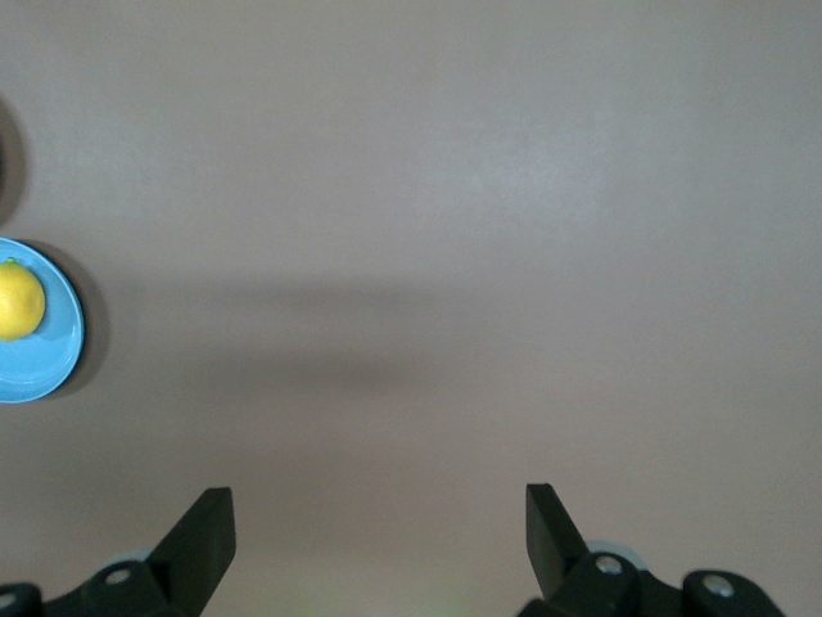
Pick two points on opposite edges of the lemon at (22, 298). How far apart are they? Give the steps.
True size ~ 7.7 cm
Opposite edges: (22, 266), (22, 336)
Apparent size = 336 - 266 = 70 px
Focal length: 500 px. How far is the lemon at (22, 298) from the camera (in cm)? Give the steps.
Depth = focal length * true size / apparent size = 500 * 7.7 / 70 = 55.0 cm
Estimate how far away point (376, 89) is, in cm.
53.5
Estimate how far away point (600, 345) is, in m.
0.568
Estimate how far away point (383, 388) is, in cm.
59.1
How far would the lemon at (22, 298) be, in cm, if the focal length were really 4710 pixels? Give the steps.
Depth = focal length * true size / apparent size = 4710 * 7.7 / 70 = 518.1 cm
